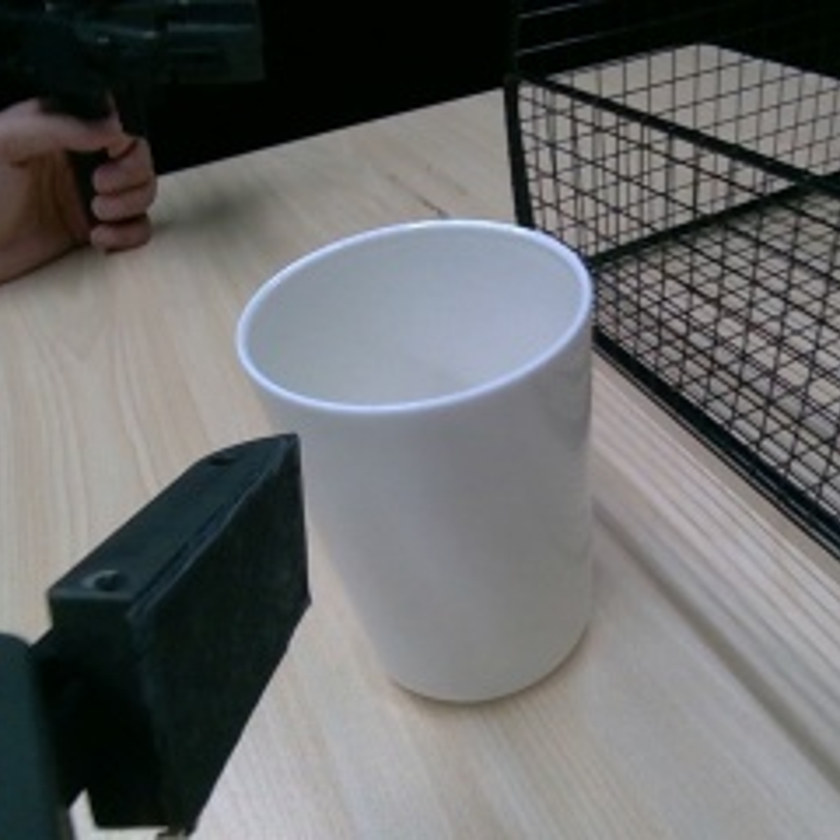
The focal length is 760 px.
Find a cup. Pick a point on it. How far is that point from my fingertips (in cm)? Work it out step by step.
Where the fingertips would meet: pixel (584, 464), depth ≈ 11.2 cm
Cup: pixel (414, 337), depth ≈ 19.6 cm
Ahead = object depth - fingertip depth = 19.6 - 11.2 = 8.4 cm
Right of the fingertips ≈ -3.7 cm
Down from the fingertips ≈ -2.8 cm
Straight-line distance = √(ahead² + right² + down²) = √(8.4² + (-3.7)² + (-2.8)²) = 9.6 cm
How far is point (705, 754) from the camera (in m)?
0.184
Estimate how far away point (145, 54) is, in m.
0.338
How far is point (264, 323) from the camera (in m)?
0.162
